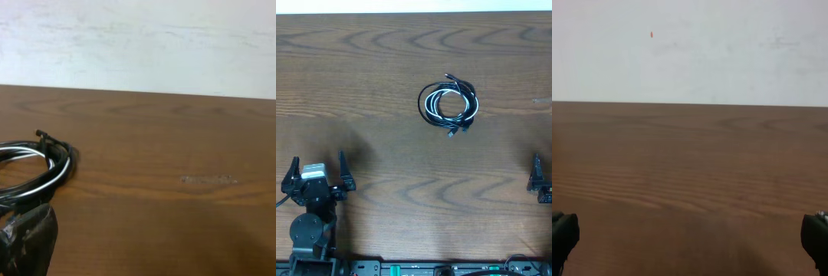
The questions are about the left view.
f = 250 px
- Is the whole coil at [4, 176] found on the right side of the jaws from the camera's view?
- No
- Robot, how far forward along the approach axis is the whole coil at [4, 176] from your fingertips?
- Roughly 21.6 cm
